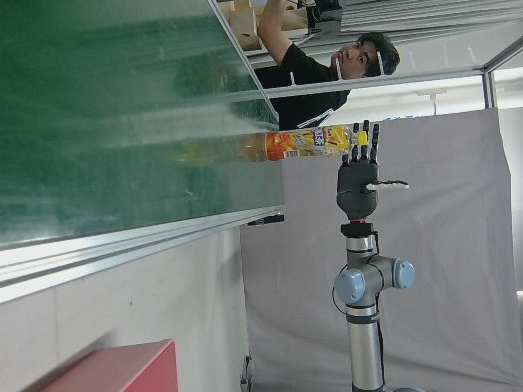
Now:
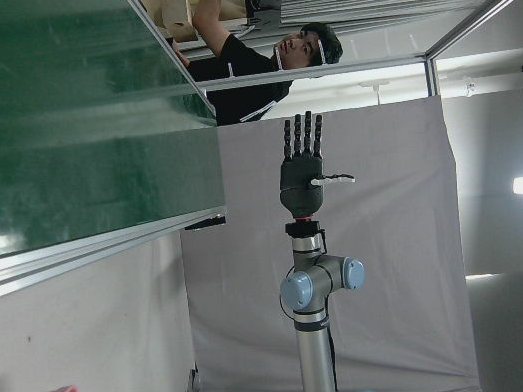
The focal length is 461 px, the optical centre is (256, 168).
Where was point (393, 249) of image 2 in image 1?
[444, 255]
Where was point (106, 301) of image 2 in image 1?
[183, 282]
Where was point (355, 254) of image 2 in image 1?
[406, 256]
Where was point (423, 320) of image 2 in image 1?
[471, 326]
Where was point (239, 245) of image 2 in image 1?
[294, 243]
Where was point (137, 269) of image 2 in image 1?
[206, 257]
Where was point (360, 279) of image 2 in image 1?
[410, 280]
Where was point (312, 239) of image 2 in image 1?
[365, 240]
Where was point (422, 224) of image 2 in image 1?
[474, 233]
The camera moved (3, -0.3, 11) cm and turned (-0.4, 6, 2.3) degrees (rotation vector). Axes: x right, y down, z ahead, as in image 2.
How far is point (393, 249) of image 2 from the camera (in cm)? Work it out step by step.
Same point in image 1: (444, 255)
Lens distortion: small
With the camera's turn undone = (444, 255) rotated by (0.4, -6, -2.3) degrees = (393, 242)
Shift in y = 242 - 249 = -7 px, too small to triangulate
Depth by eye ≈ 153.8 cm
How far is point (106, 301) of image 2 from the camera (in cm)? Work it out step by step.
Same point in image 1: (183, 282)
Lens distortion: small
With the camera's turn undone = (183, 282) rotated by (0.4, -6, -2.3) degrees = (137, 285)
Shift in x = 137 - 106 = 31 px
Pixels from centre = 137 - 256 = -119 px
Depth = (focal length × move right - pixels from centre × move ahead) / shift = (461 × 3 - (-119) × 11) / 31 = (1383 - (-1309)) / 31 = 2692 / 31 = 86.8 cm
